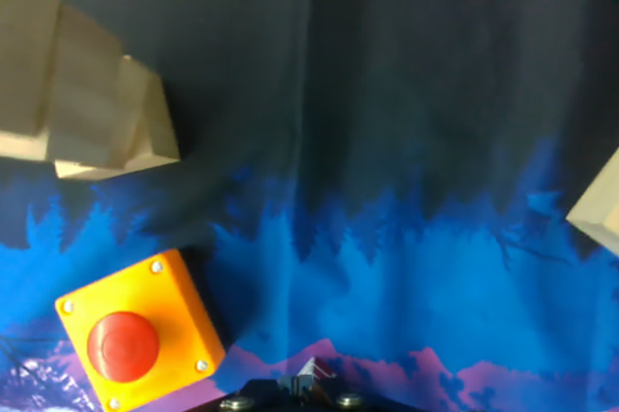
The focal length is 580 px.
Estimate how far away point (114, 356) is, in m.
0.322
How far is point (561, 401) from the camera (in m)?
0.395
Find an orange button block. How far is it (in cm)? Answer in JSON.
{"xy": [140, 331], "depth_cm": 32.3}
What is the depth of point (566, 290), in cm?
39.0
